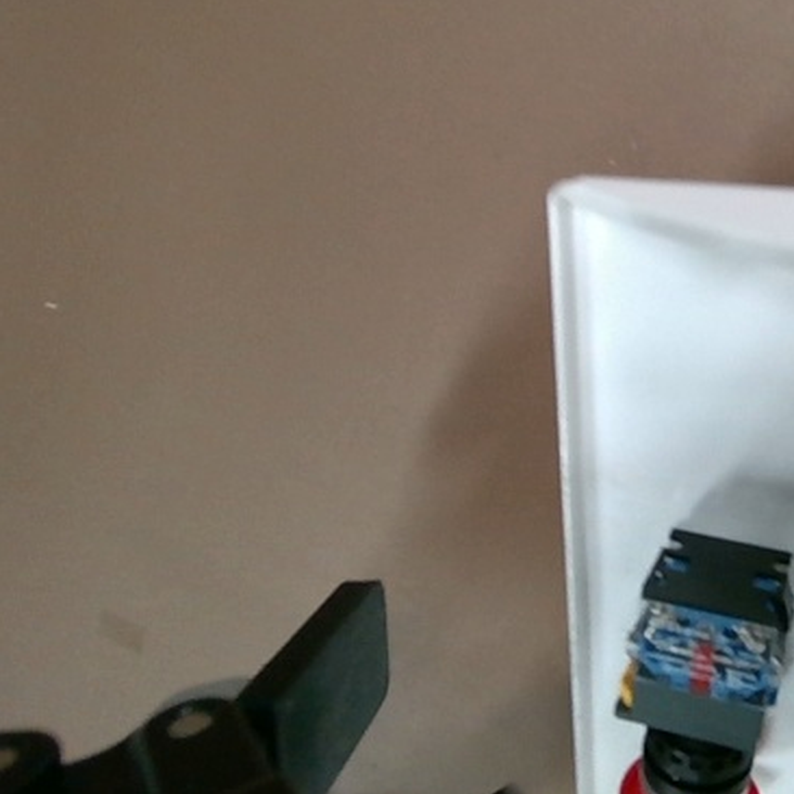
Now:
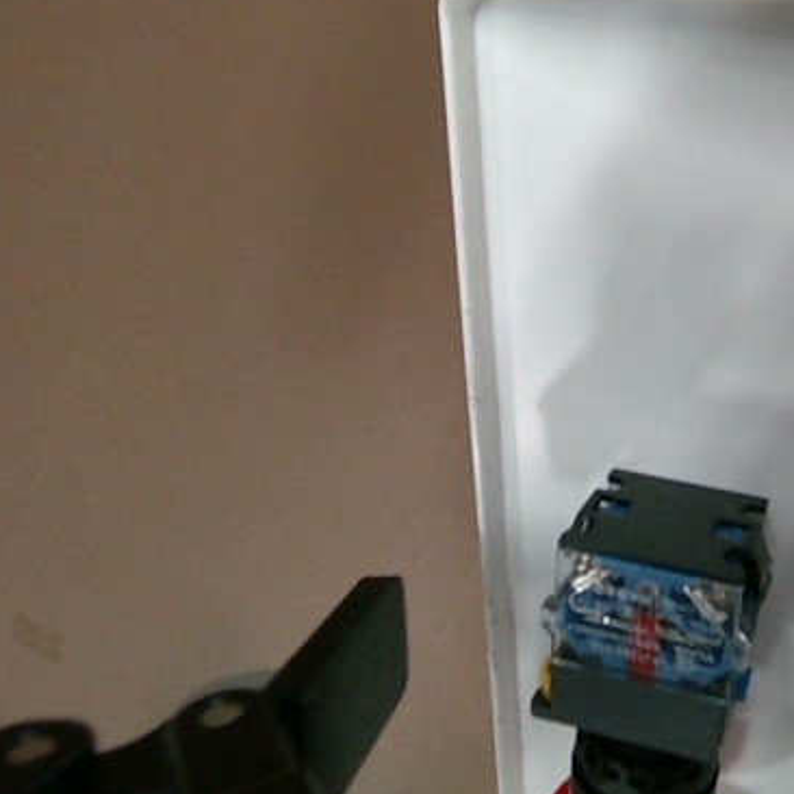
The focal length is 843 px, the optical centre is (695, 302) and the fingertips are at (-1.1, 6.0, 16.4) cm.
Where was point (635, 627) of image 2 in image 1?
[696, 655]
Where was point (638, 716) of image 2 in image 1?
[697, 719]
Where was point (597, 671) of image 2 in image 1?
[667, 686]
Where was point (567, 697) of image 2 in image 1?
[644, 704]
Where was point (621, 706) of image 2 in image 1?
[685, 711]
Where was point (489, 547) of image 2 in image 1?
[575, 588]
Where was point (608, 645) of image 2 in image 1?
[675, 667]
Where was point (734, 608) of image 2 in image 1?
[771, 642]
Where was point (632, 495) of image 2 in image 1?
[691, 552]
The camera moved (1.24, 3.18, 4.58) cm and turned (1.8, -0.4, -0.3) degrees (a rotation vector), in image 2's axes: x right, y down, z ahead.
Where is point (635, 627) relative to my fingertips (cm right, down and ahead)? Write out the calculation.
In image 1: (696, 655)
Lens distortion: small
Without the rotation = (696, 655) rotated by (-1.8, 0.4, 0.3) degrees = (700, 687)
Parallax in x = 700 - 635 = 65 px
Pixels from centre = 700 - 695 = 5 px
Depth = (focal length · move right - pixels from centre · move ahead) / parallax = (843 · 1.24 - 5 · 4.58) / 65 = (1045.32 - 22.9) / 65 = 1022.42 / 65 = 15.7 cm
Right of the camera = (x - centre x) · depth / focal length = (635 - 695) · 15.7 / 843 = -1.1 cm
Down from the camera = (y - centre y) · depth / focal length = (627 - 302) · 15.7 / 843 = 6.1 cm
Offset = (right, down, depth) - fingertips = (-1.1, 6.1, 15.7) - (-1.1, 6.0, 16.4) = (0.0, 0.1, -0.7) cm
Would closing now pinch that exact spot? yes
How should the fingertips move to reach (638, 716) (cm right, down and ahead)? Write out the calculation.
In image 1: (697, 719)
Lens distortion: small
Without the rotation = (697, 719) rotated by (-1.8, 0.4, 0.3) degrees = (701, 753)
Parallax in x = 701 - 638 = 63 px
Pixels from centre = 701 - 695 = 6 px
Depth = (focal length · move right - pixels from centre · move ahead) / parallax = (843 · 1.24 - 6 · 4.58) / 63 = (1045.32 - 27.48) / 63 = 1017.84 / 63 = 16.2 cm
Right of the camera = (x - centre x) · depth / focal length = (638 - 695) · 16.2 / 843 = -1.1 cm
Down from the camera = (y - centre y) · depth / focal length = (716 - 302) · 16.2 / 843 = 8.0 cm
Offset = (right, down, depth) - fingertips = (-1.1, 8.0, 16.2) - (-1.1, 6.0, 16.4) = (0.0, 2.0, -0.2) cm
Would closing now pinch that exact spot? no
